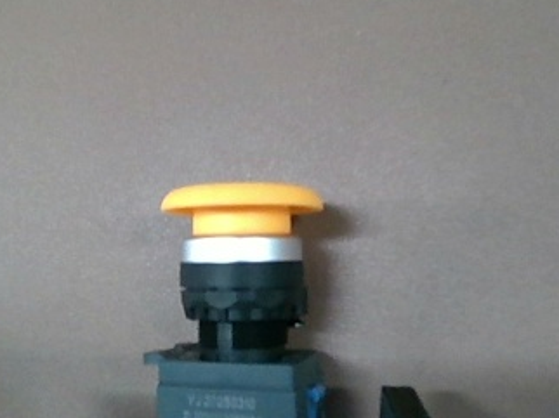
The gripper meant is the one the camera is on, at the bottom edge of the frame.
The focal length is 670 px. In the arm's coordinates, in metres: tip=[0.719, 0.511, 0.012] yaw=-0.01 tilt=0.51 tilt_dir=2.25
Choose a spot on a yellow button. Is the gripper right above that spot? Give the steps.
Yellow button: at (238, 406)
Spot straight below the gripper: (189, 401)
Error right in the picture ≈ 0.018 m
Error up in the picture ≈ 0.001 m
Picture right, in the arm's axes = (cos(yaw), sin(yaw)) = (cos(-0.01), sin(-0.01)) = (1.000, -0.010)
Picture up, in the arm's axes = (-sin(yaw), cos(yaw)) = (0.010, 1.000)
Move = error right * picture right + error up * picture up = 0.018 * (1.000, -0.010) + 0.001 * (0.010, 1.000) = (0.018, 0.001) m
New position = tip + move = (0.719, 0.511) + (0.018, 0.001) = (0.737, 0.512) m
Distance to move = sqrt(0.018^2 + 0.001^2) = 0.018 m
Lined up (within 0.02 m)? 0.018 < 0.02, so yes
